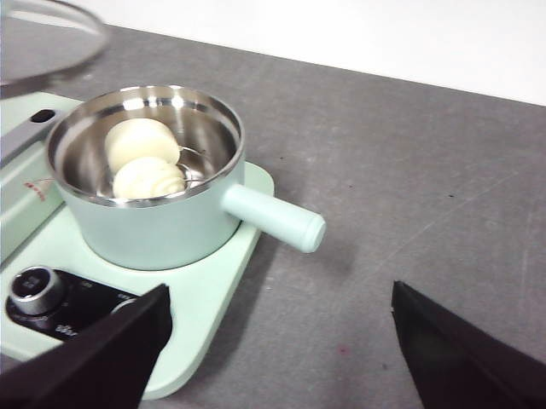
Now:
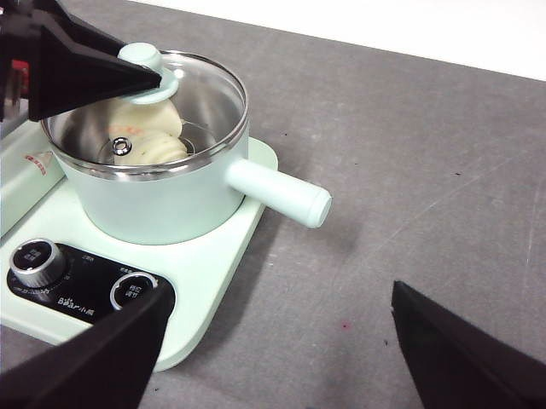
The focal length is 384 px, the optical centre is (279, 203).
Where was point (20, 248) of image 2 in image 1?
[18, 275]
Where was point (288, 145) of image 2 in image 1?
[284, 168]
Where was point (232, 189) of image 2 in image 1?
[228, 215]
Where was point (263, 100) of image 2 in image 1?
[259, 124]
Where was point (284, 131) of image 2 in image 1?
[280, 155]
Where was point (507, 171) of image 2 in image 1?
[499, 192]
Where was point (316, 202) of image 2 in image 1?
[311, 227]
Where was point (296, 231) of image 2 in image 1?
[293, 254]
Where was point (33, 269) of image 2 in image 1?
[32, 296]
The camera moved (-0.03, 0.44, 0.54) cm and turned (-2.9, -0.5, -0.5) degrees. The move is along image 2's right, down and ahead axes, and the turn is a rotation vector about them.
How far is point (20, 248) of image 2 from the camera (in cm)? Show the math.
In image 1: (18, 275)
Lens distortion: small
Corrected for the turn = (18, 275) rotated by (2.9, 0.5, 0.5) degrees = (24, 252)
Parallax in x = 24 - 20 = 4 px, too small to triangulate
Depth by eye ≈ 29.0 cm
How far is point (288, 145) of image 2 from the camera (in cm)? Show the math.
In image 1: (284, 168)
Lens distortion: small
Corrected for the turn = (284, 168) rotated by (2.9, 0.5, 0.5) degrees = (288, 148)
Parallax in y = 148 - 145 = 3 px, too small to triangulate
Depth by eye ≈ 50.8 cm
